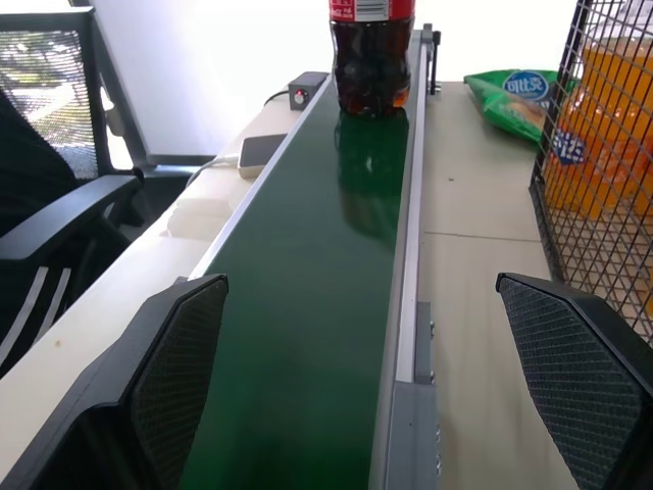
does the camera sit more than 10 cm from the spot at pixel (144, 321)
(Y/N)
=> N
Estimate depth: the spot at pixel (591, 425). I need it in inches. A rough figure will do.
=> Depth: 3 in.
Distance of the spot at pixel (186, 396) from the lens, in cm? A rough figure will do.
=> 7 cm, roughly.
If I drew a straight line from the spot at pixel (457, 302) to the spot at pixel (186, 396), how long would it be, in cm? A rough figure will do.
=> It's about 20 cm.
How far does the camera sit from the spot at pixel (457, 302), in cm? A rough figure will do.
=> 24 cm, roughly.
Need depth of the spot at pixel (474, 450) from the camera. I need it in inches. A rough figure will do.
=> Its depth is about 7 in.
